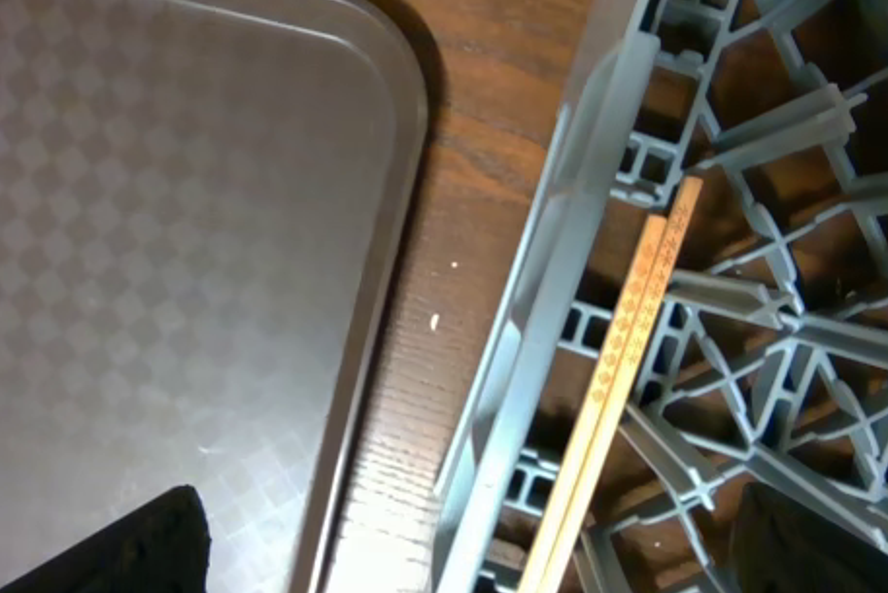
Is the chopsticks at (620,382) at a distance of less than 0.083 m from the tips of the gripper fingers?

No.

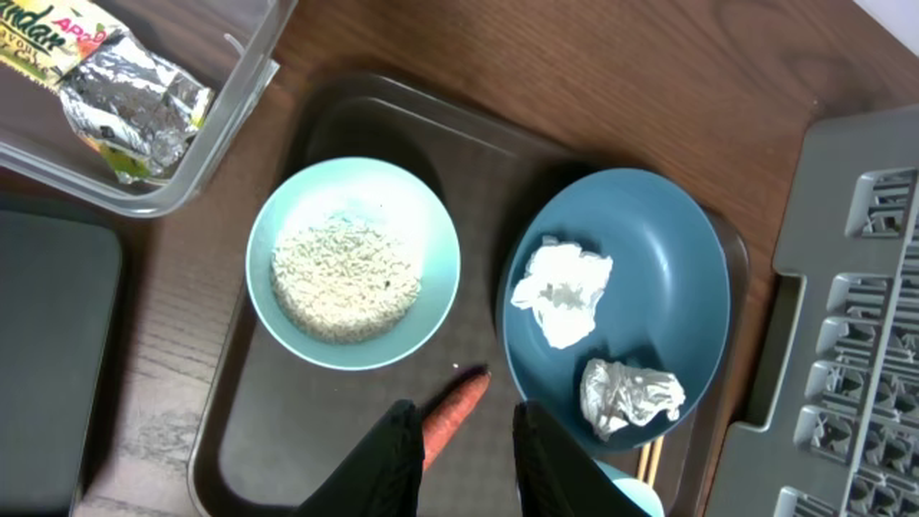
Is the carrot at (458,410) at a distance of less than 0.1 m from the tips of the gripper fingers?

No.

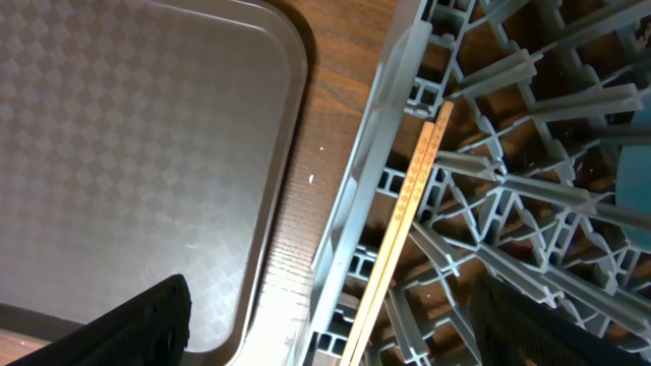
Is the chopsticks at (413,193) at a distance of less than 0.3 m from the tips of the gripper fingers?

Yes.

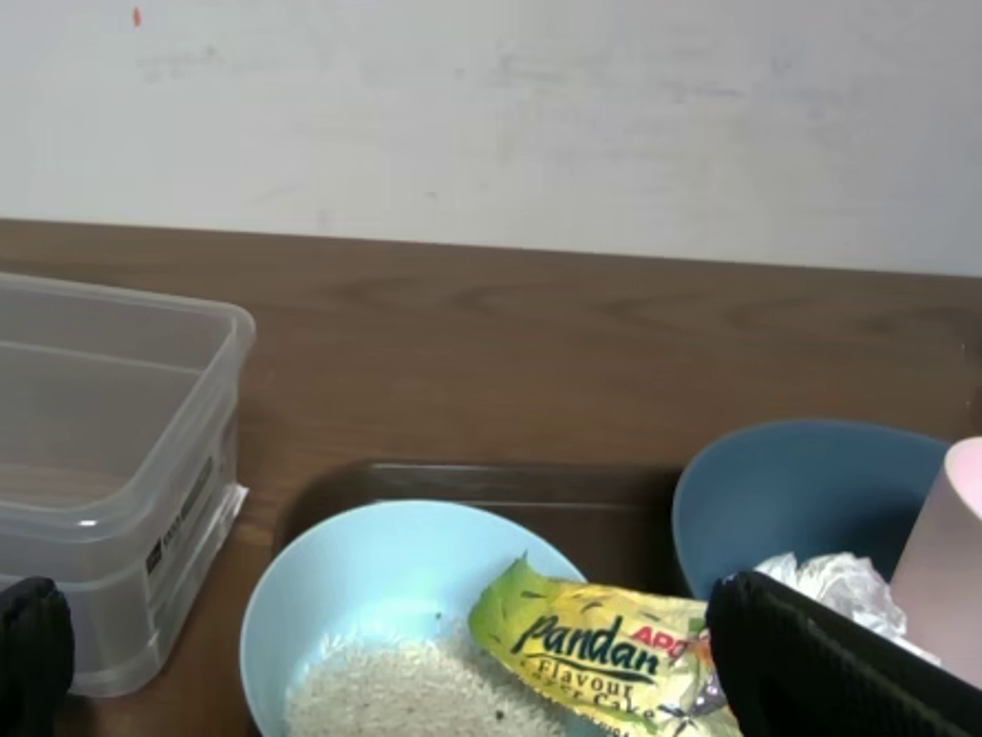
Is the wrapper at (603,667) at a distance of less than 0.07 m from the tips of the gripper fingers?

No.

